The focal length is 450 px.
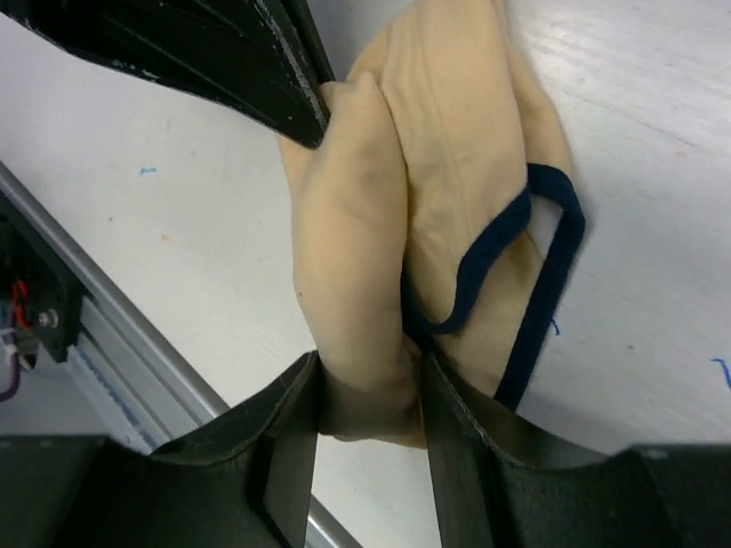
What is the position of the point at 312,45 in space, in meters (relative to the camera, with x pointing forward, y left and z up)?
(0.125, 0.018, 0.066)

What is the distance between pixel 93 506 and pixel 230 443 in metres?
0.040

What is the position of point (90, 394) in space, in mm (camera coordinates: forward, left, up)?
(312, 199, -79)

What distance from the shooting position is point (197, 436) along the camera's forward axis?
0.252ft

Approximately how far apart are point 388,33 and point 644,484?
127mm

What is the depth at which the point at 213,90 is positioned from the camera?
0.419ft

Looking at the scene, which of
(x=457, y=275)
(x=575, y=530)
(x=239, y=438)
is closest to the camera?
(x=575, y=530)

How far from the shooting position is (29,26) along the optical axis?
0.110 m

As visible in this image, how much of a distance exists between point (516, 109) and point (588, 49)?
2.5 centimetres

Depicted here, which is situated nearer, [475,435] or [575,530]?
[575,530]

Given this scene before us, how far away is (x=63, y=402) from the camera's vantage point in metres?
0.346

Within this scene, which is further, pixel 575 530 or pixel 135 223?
pixel 135 223

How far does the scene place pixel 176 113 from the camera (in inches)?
8.36

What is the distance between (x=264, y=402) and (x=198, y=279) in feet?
0.474

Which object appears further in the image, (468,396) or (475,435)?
(468,396)

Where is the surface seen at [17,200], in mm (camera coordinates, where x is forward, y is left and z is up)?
(336, 270, 61)

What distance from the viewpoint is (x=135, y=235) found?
0.253 m

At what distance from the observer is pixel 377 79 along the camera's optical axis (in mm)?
127

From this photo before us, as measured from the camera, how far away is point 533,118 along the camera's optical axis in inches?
4.57

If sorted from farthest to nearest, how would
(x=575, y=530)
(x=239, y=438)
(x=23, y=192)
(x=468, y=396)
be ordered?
1. (x=23, y=192)
2. (x=468, y=396)
3. (x=239, y=438)
4. (x=575, y=530)

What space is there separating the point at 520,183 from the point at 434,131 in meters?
0.026

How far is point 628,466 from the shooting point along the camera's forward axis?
3.3 centimetres

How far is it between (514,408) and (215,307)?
14.8 centimetres
